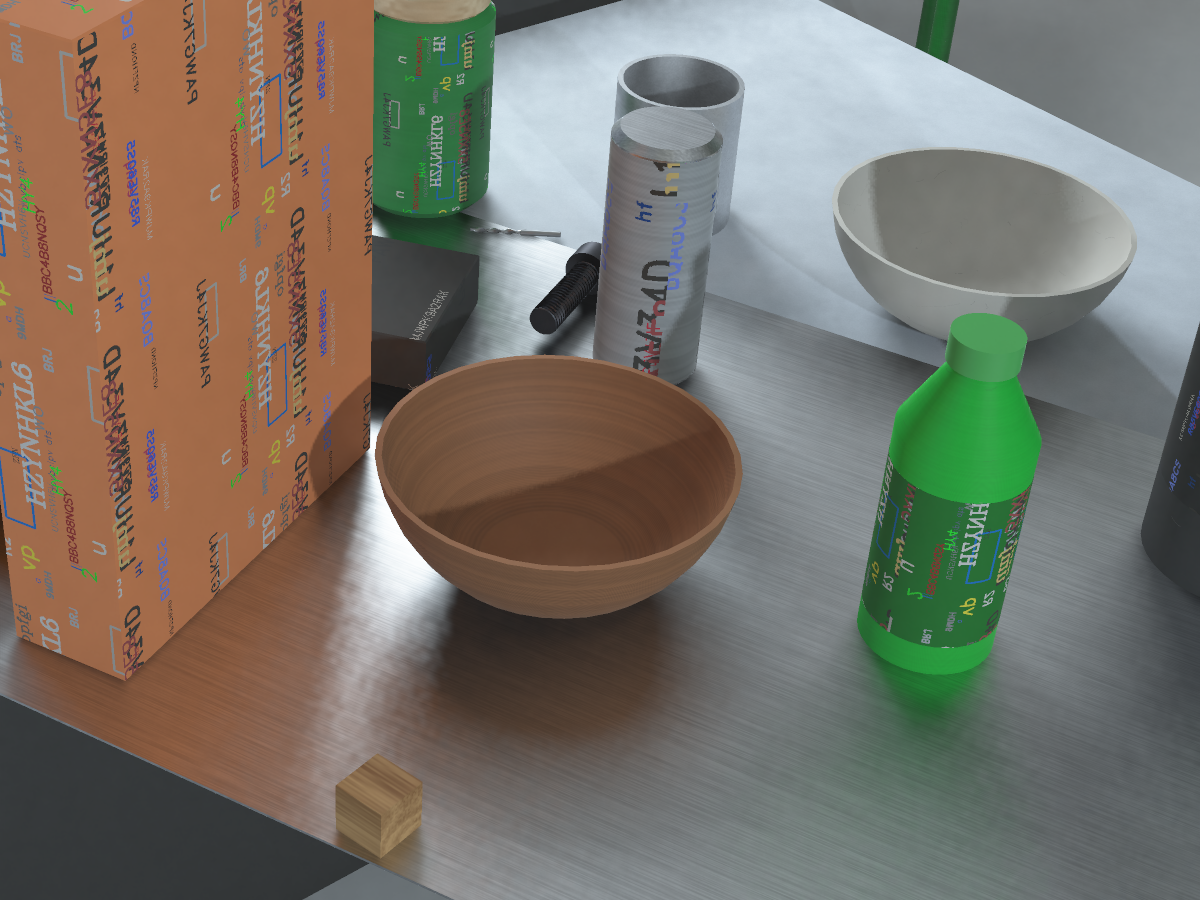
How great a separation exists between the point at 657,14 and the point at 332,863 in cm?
81.9

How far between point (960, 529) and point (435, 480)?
23.7 cm

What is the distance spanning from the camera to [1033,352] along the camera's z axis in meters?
1.08

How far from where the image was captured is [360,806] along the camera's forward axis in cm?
74.8

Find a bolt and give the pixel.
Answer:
(569, 289)

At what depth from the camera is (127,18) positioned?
684mm

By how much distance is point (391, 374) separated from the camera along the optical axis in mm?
1003

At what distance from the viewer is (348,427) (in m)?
0.94

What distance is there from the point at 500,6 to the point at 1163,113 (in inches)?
81.15

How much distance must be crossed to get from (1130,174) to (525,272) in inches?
15.88

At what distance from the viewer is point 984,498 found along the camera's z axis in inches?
31.83

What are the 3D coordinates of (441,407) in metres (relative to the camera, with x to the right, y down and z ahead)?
(-0.071, -0.019, 0.916)

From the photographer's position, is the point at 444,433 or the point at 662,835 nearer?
the point at 662,835

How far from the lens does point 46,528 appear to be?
794mm

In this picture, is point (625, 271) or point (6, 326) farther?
point (625, 271)

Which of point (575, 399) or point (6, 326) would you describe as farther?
point (575, 399)

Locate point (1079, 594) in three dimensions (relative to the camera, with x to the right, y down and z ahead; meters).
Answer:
(0.214, 0.065, 0.913)

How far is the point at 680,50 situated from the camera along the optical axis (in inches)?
53.47
